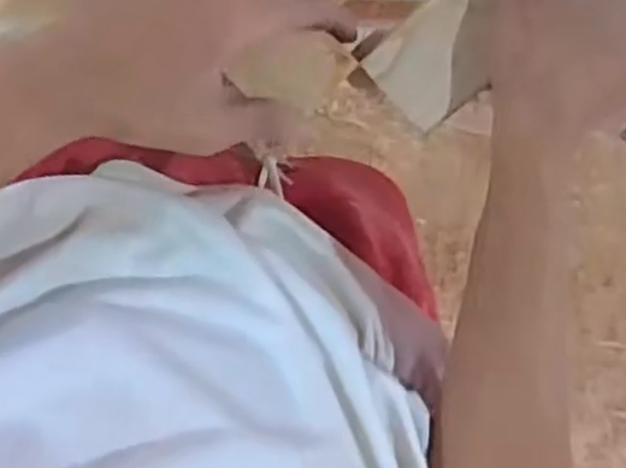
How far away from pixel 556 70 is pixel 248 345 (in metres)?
0.193

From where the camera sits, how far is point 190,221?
401mm

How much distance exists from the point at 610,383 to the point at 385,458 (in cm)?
134.5

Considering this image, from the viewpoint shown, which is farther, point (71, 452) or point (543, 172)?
point (543, 172)

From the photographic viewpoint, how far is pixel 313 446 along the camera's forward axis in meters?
0.345

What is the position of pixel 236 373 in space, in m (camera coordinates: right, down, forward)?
(-0.034, 0.059, 0.347)

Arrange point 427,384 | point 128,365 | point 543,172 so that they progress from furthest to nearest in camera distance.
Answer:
1. point 427,384
2. point 543,172
3. point 128,365

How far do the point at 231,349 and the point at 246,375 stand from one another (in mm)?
14

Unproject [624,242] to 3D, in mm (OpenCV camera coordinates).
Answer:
(560, 7, 1477)

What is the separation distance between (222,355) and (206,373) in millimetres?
13

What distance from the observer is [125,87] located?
0.337m

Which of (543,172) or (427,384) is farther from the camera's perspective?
(427,384)

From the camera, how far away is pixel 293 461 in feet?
1.094

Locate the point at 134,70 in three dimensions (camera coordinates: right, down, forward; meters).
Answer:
(-0.081, -0.074, 0.335)

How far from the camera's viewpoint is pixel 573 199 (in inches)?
56.72

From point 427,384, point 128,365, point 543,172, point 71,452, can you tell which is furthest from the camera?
point 427,384

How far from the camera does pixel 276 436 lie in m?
0.336

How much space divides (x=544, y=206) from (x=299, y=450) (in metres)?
0.160

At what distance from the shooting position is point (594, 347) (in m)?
1.555

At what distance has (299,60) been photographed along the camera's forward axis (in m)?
0.388

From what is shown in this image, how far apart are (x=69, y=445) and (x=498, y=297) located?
8.20 inches

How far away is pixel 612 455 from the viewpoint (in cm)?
163.9

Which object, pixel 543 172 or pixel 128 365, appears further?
pixel 543 172
